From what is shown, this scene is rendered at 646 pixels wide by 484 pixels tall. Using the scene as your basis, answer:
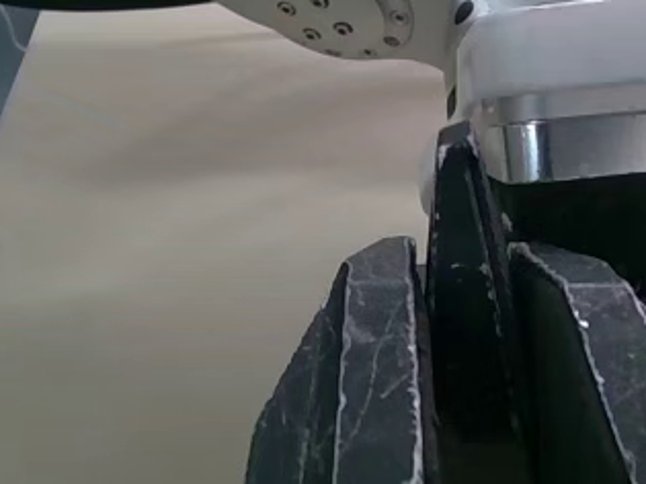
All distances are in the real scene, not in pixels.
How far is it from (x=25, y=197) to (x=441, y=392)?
215 millimetres

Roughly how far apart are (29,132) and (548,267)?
0.244 meters

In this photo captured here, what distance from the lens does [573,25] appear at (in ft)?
0.344

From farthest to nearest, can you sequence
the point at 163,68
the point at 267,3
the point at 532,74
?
the point at 163,68, the point at 267,3, the point at 532,74

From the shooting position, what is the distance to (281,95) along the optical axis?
0.283m

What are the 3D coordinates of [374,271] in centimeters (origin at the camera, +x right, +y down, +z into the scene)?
(0.5, 0.3, 8.2)

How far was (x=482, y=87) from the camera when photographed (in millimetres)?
113

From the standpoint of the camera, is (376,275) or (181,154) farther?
(181,154)

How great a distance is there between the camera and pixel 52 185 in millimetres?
268

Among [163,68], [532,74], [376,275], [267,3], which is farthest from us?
[163,68]

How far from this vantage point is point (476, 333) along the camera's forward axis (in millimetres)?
82

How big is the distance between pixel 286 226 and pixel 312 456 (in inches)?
7.18

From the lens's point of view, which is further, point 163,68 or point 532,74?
point 163,68

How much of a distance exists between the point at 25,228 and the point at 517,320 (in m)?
0.207

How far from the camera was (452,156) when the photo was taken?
0.321ft

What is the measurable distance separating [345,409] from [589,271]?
30 mm

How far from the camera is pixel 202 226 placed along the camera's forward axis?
0.248 meters

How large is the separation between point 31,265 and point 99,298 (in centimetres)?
2.7

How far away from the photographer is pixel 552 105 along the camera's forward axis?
0.109 m

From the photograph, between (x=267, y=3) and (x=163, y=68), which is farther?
(x=163, y=68)

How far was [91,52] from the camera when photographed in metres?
0.315

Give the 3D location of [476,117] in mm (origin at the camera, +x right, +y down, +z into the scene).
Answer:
(24, -19, 122)

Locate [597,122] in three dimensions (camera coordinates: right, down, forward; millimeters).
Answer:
(39, -17, 109)
